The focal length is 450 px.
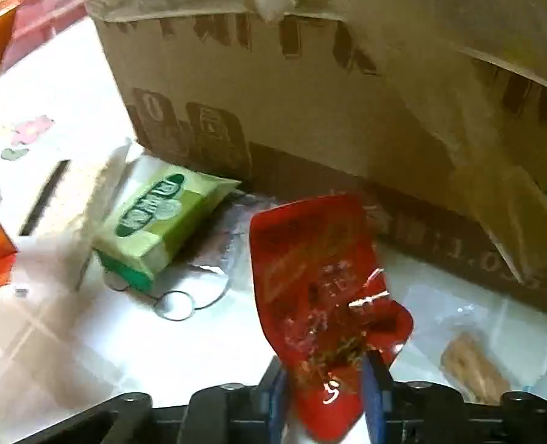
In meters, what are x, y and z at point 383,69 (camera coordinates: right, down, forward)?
(0.037, -0.053, 0.149)

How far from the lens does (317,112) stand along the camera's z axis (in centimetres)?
18.7

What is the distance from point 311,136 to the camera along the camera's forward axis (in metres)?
0.200

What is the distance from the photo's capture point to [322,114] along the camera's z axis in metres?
0.186

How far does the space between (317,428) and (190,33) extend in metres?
0.173

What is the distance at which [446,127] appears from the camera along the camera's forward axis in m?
0.147

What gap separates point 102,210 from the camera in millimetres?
275

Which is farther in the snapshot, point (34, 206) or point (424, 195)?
point (34, 206)

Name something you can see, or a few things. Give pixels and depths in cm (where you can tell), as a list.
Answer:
- green packet [162,218]: 23.4 cm
- cardboard box [409,78]: 14.3 cm
- clear biscuit pack [469,365]
- small red snack packet [323,298]

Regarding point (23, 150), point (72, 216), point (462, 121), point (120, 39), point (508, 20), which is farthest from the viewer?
point (23, 150)

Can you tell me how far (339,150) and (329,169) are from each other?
15mm

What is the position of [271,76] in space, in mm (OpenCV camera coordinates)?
(-2, -61, 186)

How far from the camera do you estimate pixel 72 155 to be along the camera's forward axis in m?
0.324

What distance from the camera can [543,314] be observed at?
0.187 metres

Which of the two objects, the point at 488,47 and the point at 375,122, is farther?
the point at 375,122

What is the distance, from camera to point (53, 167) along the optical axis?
32.1 cm

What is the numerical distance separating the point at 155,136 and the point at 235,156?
0.071m

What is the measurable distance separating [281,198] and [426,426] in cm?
18.8
